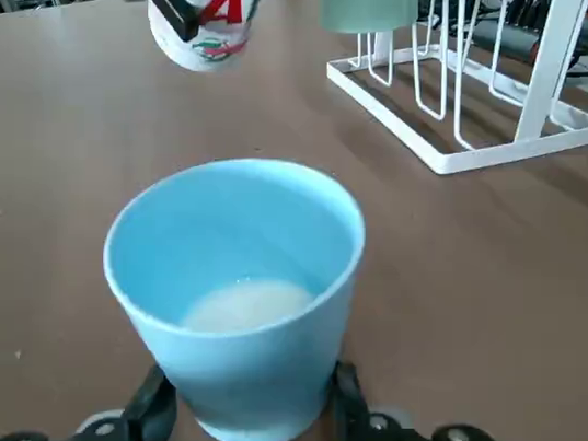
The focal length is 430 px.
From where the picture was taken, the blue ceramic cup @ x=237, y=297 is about 0.162 metres away.
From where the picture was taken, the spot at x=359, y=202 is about 0.272 metres away.
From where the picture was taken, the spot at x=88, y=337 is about 0.197 metres away.
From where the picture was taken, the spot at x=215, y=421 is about 0.133 metres away.
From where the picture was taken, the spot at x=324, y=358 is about 0.121 metres away.
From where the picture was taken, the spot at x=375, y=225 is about 0.252 metres away.
